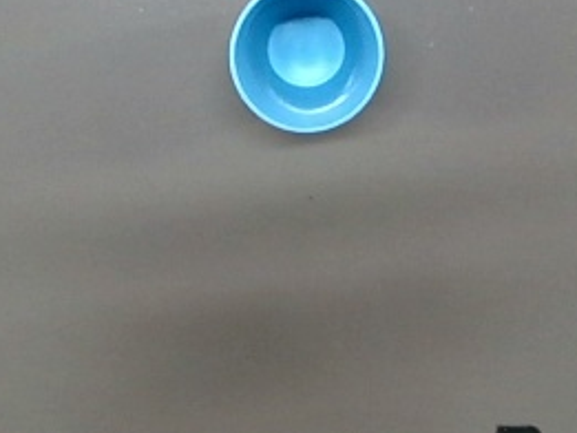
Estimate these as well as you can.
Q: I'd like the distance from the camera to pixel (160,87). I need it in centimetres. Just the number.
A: 52.9
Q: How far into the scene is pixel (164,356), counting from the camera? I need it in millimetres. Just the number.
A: 568
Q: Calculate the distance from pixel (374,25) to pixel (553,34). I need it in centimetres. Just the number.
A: 14.9
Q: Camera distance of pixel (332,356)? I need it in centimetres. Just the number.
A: 56.6
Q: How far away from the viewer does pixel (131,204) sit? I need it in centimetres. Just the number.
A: 54.6
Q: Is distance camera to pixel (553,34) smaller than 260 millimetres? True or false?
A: false
